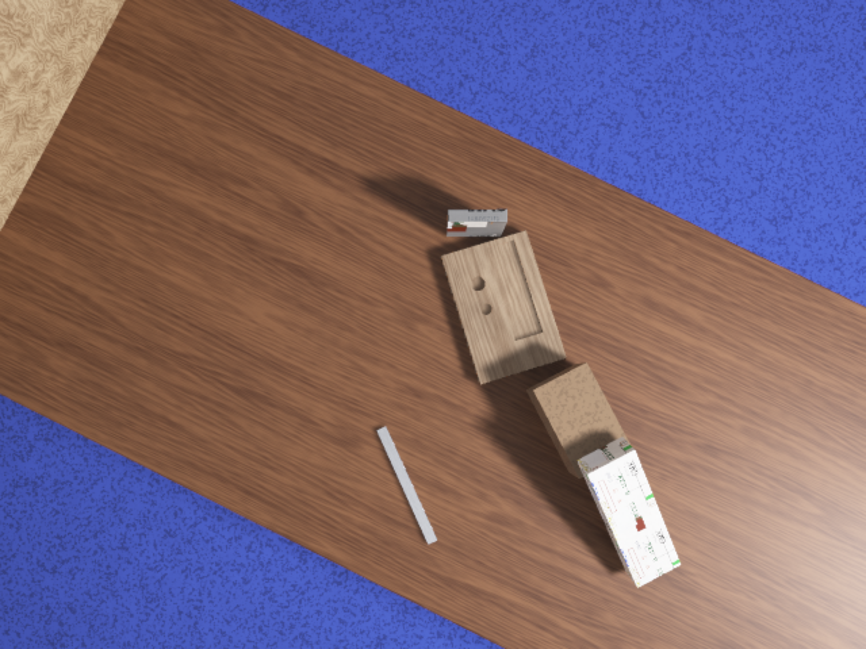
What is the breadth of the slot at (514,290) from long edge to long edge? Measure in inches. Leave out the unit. 1.3
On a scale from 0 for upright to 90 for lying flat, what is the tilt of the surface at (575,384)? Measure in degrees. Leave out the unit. 90
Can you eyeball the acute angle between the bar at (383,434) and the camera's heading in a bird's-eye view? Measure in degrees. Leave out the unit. 26
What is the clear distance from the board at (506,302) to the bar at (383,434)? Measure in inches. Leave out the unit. 4.5
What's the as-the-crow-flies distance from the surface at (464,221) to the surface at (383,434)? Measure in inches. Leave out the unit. 10.0
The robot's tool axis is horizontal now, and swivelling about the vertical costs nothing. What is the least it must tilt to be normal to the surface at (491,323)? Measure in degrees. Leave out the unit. 90
